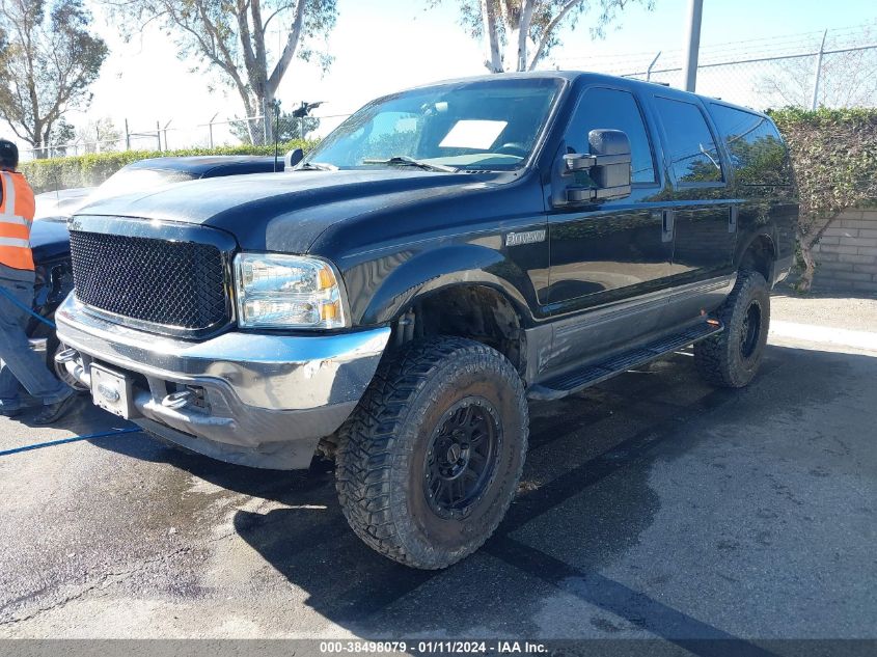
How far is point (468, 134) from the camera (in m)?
3.670
